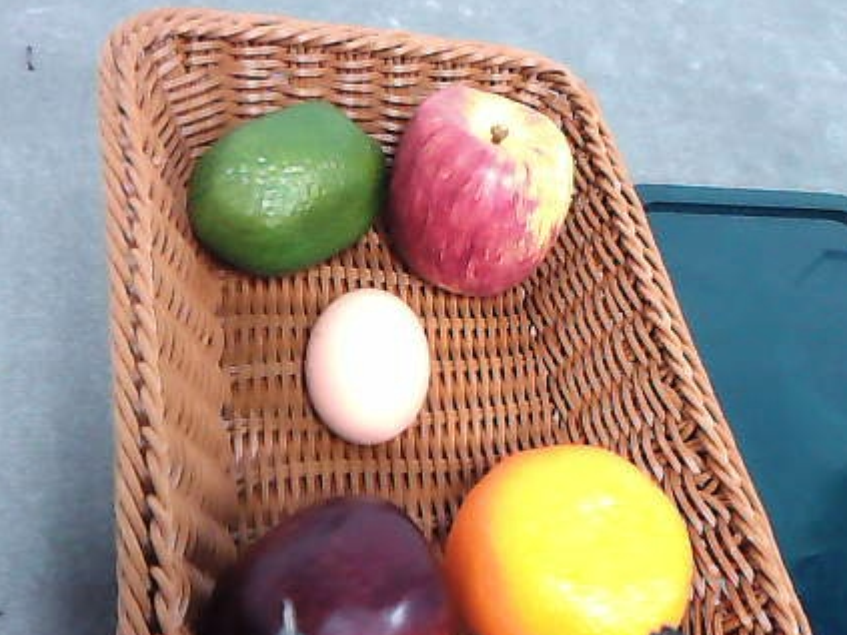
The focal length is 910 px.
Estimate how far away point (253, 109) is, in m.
0.37
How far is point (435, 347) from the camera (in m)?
0.37
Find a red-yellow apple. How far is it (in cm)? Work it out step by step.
Position in the image: (483, 175)
Edge pixels: (440, 286), (513, 101)
Apparent size = sqrt((513 - 440)^2 + (286 - 101)^2) = 199 px
Actual size: about 7.5 cm
Depth = focal length * actual size / apparent size = 910 * 7.5 / 199 = 34.3 cm
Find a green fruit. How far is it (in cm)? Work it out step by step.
Position in the image: (287, 189)
Edge pixels: (192, 225), (382, 155)
Apparent size = sqrt((382 - 192)^2 + (225 - 155)^2) = 202 px
Actual size: about 7.6 cm
Depth = focal length * actual size / apparent size = 910 * 7.6 / 202 = 34.2 cm
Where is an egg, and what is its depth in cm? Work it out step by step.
Position in the image: (367, 365)
Edge pixels: (367, 289), (367, 443)
Apparent size = 443 - 289 = 154 px
Actual size: about 5.5 cm
Depth = focal length * actual size / apparent size = 910 * 5.5 / 154 = 32.5 cm
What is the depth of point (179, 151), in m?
0.35
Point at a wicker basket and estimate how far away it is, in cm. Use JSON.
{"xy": [581, 355], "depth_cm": 36.4}
